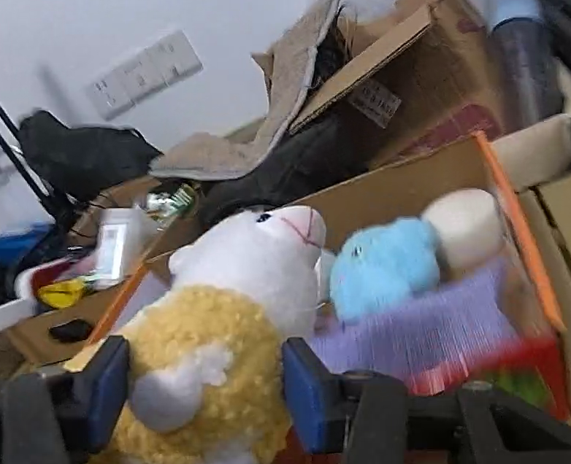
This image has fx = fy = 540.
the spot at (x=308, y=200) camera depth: 440 mm.
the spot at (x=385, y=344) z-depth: 290 mm.
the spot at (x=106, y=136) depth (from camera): 902 mm.
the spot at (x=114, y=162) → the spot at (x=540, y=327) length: 784 mm.
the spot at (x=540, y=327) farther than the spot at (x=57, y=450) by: 152 mm.
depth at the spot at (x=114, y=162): 875 mm.
